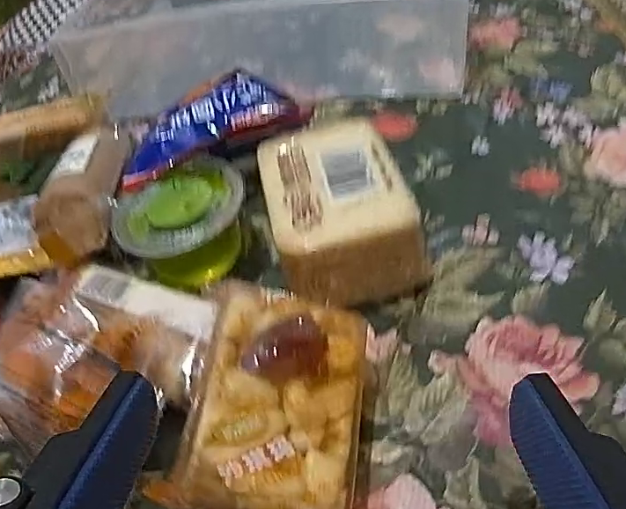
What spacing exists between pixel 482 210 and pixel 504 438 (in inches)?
4.42

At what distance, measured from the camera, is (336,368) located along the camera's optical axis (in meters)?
0.16

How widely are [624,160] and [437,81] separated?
11.7 cm

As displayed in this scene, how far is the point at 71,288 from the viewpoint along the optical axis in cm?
22.2

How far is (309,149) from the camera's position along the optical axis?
233 mm

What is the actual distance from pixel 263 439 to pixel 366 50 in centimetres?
22.4

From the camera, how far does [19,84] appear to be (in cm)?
43.8

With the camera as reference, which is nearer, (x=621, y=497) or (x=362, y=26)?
(x=621, y=497)

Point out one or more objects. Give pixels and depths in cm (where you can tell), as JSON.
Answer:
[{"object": "blue packet", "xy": [215, 120], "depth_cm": 25.5}, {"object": "floral cloth", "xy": [567, 278], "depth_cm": 20.1}, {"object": "green jelly cup", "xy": [180, 217], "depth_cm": 21.6}, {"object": "tan cake pack", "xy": [347, 208], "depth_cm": 20.4}, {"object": "clear plastic box", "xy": [294, 23]}]

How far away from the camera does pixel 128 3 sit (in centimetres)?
37.2

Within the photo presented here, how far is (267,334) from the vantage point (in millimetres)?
166

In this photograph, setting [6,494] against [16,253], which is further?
[16,253]

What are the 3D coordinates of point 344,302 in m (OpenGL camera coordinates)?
(0.012, -0.019, -0.212)

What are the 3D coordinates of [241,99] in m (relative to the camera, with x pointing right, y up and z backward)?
(-0.036, 0.077, -0.262)

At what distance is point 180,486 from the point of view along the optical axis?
0.14 meters

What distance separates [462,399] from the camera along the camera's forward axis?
172mm

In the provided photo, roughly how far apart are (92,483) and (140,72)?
0.29 metres

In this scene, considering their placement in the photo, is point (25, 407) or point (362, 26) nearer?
point (25, 407)
